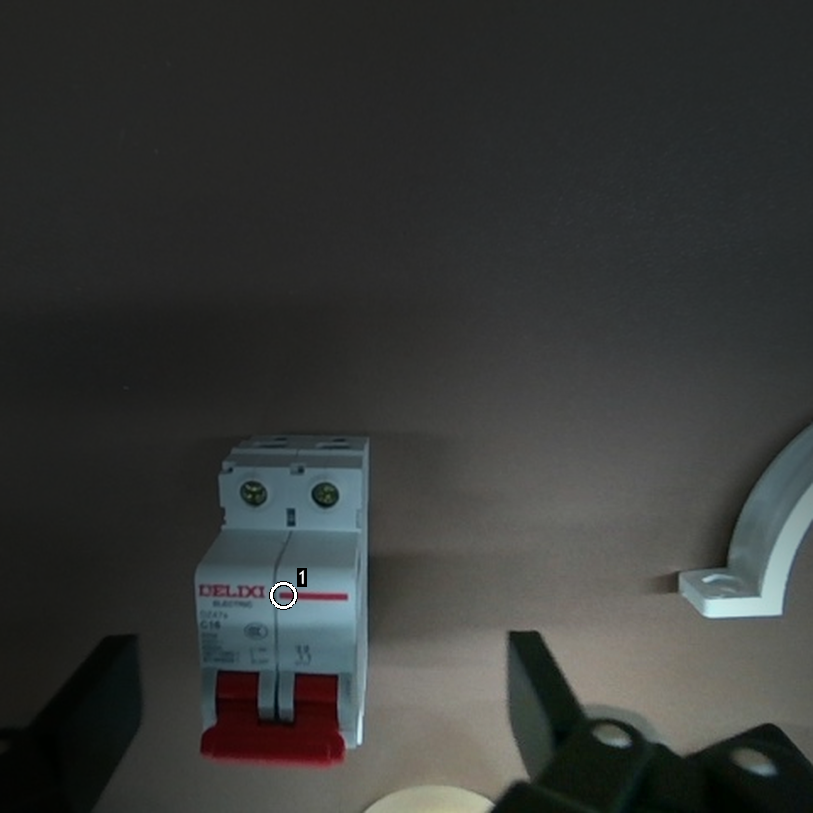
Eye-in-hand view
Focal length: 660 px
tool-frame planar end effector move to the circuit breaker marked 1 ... Left: 0 inches and up: 1 inch
